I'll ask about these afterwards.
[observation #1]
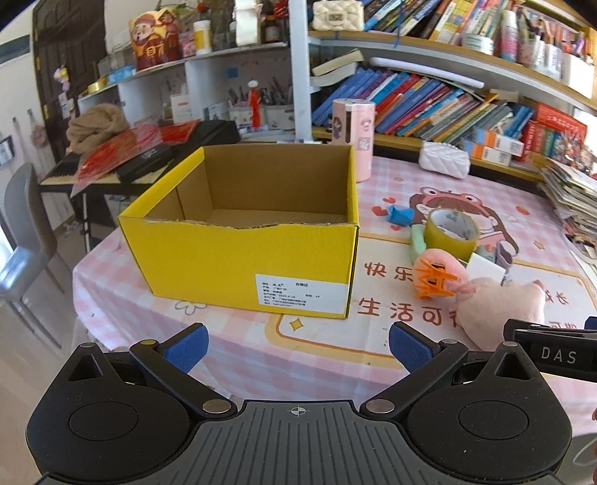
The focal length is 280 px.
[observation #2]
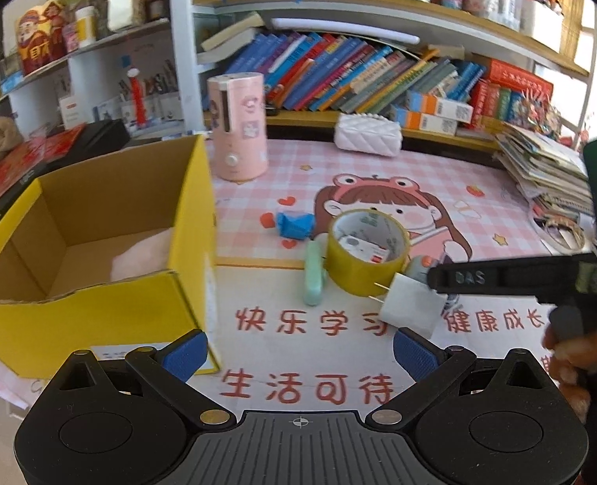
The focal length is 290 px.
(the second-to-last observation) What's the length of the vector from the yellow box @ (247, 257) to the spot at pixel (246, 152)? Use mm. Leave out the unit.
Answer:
229
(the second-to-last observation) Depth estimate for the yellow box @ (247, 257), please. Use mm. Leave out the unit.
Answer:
247
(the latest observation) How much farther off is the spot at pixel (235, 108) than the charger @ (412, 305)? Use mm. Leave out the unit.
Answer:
144
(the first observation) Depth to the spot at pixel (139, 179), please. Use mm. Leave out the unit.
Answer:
598
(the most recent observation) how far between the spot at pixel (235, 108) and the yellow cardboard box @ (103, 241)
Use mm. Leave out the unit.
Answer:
254
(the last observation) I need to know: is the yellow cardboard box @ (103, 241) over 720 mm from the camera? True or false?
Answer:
False
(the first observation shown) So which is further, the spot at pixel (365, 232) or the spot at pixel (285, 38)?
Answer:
spot at pixel (285, 38)
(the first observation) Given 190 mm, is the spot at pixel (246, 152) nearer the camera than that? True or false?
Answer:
False
